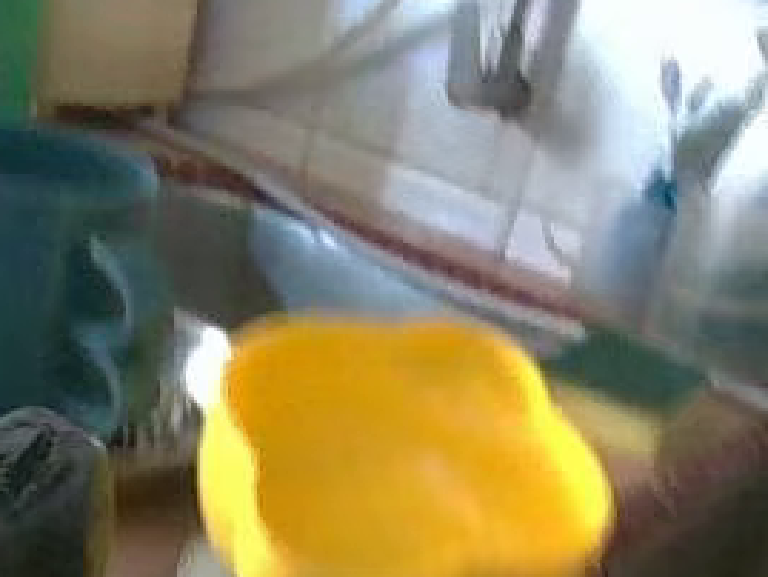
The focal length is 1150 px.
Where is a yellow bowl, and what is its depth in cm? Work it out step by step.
Pixel: (406, 509)
Edges: (200, 492), (608, 503)
Apparent size = sqrt((608 - 200)^2 + (503 - 492)^2) = 408 px
Real size ≈ 10.1 cm
Distance = focal length * real size / apparent size = 1150 * 10.1 / 408 = 28.5 cm
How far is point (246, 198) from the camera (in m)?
0.82
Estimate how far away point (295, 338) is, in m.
0.31
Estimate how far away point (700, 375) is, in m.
0.55
